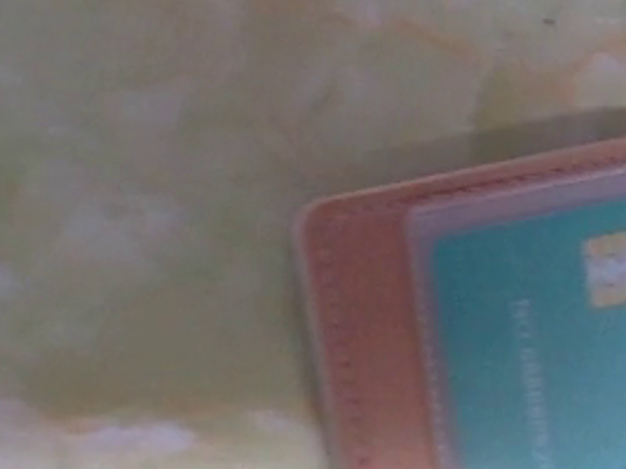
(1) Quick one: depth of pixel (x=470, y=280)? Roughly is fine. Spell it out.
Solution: one hundred thirty-seven millimetres
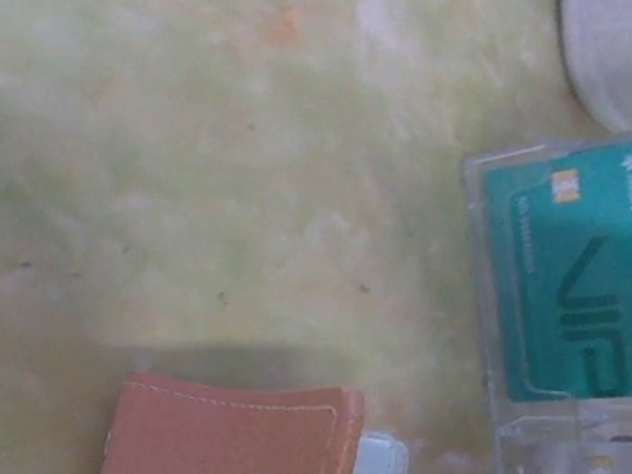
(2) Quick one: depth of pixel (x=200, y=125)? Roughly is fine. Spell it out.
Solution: one hundred eighty-four millimetres
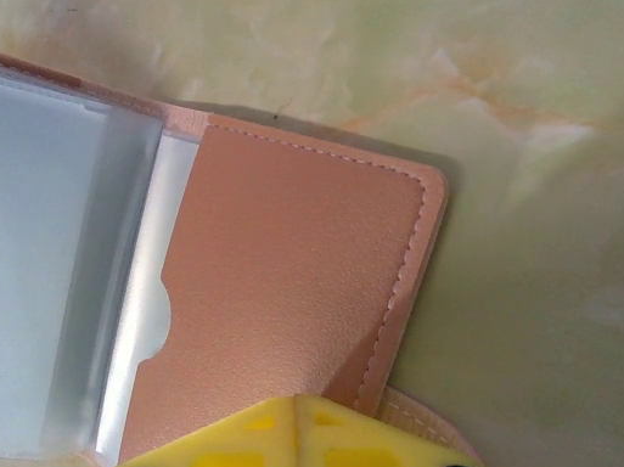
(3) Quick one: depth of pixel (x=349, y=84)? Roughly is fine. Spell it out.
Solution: ninety-nine millimetres
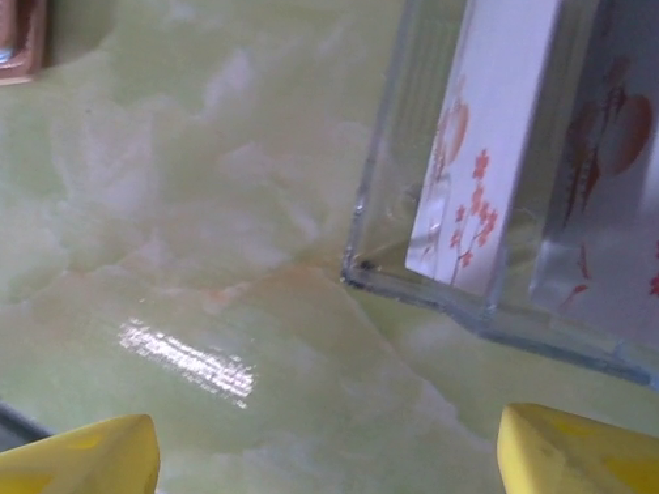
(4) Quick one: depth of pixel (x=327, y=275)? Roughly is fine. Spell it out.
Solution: one hundred thirty-one millimetres
